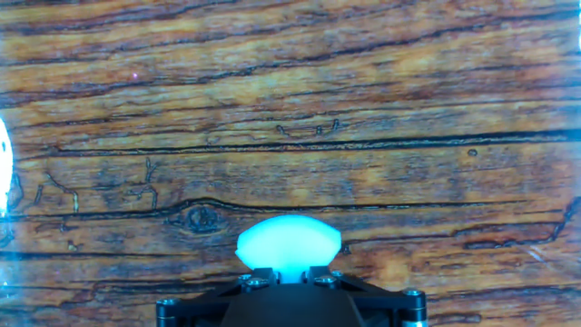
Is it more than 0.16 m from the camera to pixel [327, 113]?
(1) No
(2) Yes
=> 2
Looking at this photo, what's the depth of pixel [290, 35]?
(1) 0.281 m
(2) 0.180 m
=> 1
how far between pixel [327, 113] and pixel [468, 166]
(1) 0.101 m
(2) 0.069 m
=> 1
